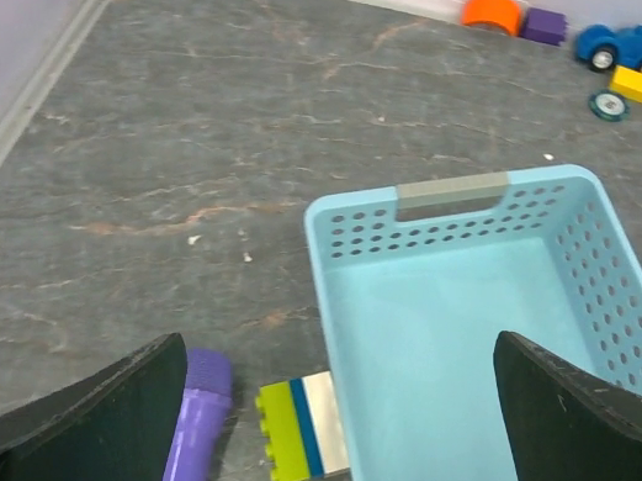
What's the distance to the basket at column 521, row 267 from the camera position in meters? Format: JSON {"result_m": 0.432}
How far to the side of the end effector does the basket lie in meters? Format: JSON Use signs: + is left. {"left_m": -0.145}
